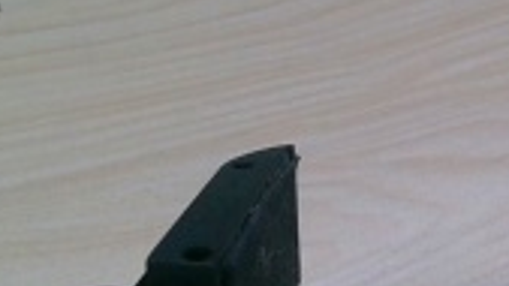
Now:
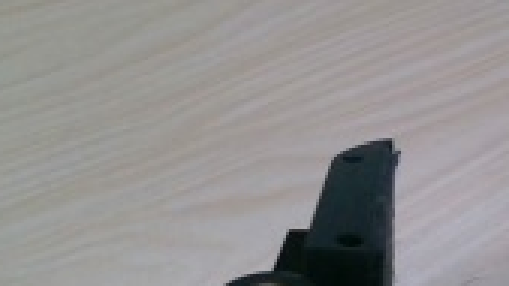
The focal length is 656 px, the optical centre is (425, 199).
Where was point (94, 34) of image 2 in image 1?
out of view
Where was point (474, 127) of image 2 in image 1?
out of view
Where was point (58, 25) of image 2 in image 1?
out of view
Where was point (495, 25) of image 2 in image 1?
out of view
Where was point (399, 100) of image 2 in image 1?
out of view
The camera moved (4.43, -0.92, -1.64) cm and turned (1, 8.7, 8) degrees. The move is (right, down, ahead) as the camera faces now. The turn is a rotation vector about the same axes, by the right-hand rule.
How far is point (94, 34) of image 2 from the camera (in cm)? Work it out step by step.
In image 1: out of view, so can't triangulate
Estimated depth: about 29.2 cm
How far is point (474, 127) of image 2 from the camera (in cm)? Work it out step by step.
In image 1: out of view, so can't triangulate
Estimated depth: about 28.1 cm
